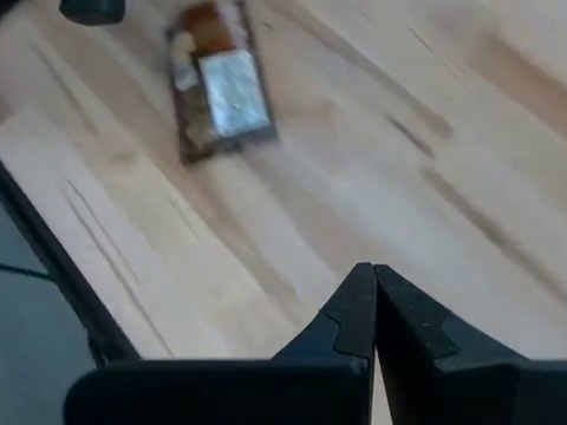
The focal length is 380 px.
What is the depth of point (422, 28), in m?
0.295
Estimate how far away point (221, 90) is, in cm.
31.0
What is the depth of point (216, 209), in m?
0.288
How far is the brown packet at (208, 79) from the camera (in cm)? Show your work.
Physical span ≈ 7.8 cm
Endpoints: (171, 89), (261, 67)
Span in pixels = √((261 − 171)² + (89 − 67)²) = 93 px
Depth = focal length × physical span ÷ span in pixels = 380 × 7.8 ÷ 93 = 31.9 cm
